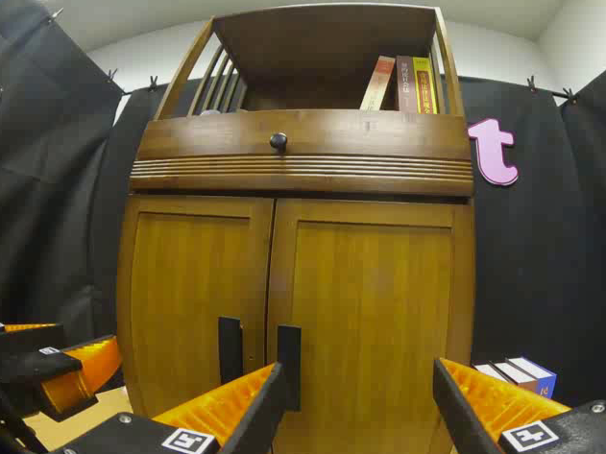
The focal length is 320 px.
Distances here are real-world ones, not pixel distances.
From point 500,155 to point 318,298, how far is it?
0.92m

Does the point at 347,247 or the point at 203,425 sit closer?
the point at 203,425

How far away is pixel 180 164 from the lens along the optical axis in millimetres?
482

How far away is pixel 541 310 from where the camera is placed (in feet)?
2.48

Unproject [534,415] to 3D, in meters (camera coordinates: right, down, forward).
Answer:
(0.077, 0.078, 0.065)

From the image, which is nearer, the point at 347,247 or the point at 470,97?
the point at 347,247

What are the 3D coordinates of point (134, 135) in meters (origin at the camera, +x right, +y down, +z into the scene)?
(-0.780, -0.452, 1.189)

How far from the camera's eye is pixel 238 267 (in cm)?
43.9

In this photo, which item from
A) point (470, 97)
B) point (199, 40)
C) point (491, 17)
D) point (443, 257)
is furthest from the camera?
point (491, 17)

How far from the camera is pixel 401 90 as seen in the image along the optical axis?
0.61 m

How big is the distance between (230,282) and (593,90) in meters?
1.50

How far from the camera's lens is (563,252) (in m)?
0.77

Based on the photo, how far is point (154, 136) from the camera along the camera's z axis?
505 mm

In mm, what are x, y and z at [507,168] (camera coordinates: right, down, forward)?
(699, -232, 875)

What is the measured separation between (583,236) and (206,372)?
1.20m

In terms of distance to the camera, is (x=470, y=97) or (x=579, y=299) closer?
(x=579, y=299)

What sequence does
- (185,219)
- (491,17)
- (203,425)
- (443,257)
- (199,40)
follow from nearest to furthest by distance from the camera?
(203,425), (443,257), (185,219), (199,40), (491,17)

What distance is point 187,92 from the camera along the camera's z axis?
1.19 m

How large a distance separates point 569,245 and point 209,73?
1305 mm

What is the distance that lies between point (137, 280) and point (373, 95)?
0.64 m

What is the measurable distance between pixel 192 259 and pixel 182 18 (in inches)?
106.19

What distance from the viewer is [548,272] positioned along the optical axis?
0.77m

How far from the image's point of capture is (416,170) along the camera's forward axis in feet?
1.34
